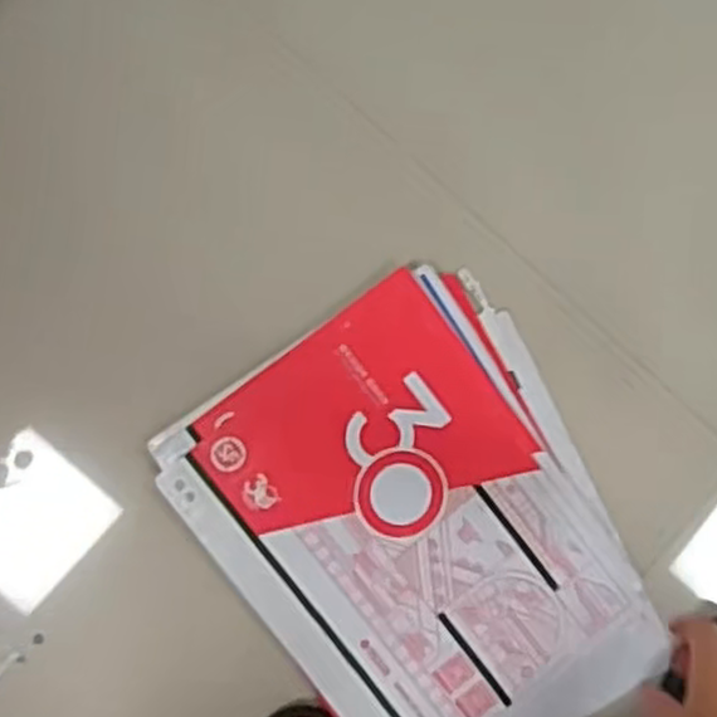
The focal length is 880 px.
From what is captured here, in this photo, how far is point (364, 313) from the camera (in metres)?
0.71

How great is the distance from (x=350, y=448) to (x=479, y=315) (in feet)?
0.48

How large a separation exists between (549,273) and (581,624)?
0.35 m

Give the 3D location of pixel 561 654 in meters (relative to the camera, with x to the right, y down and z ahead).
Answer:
(0.167, 0.236, 0.735)

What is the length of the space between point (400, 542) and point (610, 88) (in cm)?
49.3

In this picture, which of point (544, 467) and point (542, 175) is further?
point (542, 175)

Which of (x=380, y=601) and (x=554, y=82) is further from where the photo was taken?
(x=554, y=82)

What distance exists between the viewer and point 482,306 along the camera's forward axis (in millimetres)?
717

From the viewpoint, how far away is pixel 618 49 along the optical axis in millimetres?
835

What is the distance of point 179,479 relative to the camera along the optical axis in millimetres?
733

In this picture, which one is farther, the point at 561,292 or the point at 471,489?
the point at 561,292

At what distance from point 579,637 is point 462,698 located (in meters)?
0.11

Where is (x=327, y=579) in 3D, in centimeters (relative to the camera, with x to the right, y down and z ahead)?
(-2.0, 17.1, 73.8)

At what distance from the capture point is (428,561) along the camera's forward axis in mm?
735

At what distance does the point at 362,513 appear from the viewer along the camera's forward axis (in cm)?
72.8

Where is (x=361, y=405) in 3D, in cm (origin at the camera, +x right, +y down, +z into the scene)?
(0.5, 3.6, 72.0)

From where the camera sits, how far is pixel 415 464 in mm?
725

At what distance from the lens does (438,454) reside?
72.3 cm

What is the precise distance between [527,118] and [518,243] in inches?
5.13

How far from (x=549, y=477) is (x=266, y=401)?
0.24 meters

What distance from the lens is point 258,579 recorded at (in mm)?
743
